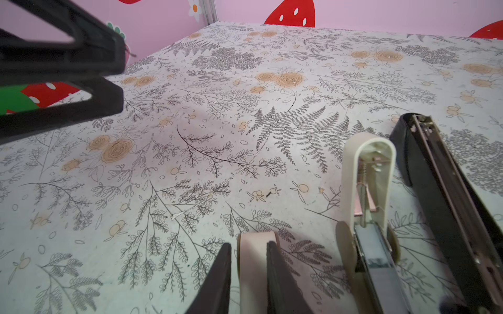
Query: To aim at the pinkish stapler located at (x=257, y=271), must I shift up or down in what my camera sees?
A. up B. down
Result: B. down
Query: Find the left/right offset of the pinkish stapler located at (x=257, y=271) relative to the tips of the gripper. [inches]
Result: right by 0.2 inches
